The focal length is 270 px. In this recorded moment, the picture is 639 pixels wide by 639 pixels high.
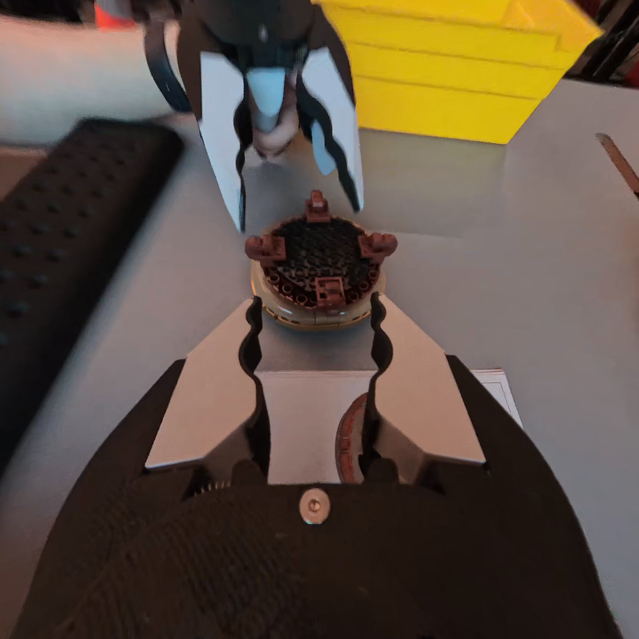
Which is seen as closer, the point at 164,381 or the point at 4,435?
the point at 164,381

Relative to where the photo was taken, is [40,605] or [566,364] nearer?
[40,605]

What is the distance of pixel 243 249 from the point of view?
0.227 meters

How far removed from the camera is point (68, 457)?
0.489ft

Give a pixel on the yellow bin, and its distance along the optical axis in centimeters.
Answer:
(449, 69), 26.5 centimeters

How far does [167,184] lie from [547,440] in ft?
1.203

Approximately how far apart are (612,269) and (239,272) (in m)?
0.337

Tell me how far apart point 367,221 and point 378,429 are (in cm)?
22.2

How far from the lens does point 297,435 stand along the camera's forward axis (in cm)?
16.3

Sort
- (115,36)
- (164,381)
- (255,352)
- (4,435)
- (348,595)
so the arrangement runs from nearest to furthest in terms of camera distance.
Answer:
(348,595), (164,381), (255,352), (4,435), (115,36)

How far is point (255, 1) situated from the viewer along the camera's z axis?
16.3 centimetres

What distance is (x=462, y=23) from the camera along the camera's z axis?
0.234m

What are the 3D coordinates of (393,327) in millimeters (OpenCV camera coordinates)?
(29, 3, 106)

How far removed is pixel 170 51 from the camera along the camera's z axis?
0.228m

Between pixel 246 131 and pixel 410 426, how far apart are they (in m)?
0.217

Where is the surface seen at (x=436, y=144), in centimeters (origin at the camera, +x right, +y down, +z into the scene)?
(14.0, -21.0, 32.2)

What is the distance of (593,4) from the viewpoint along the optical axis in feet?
7.472

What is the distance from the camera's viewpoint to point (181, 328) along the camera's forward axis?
0.621 feet
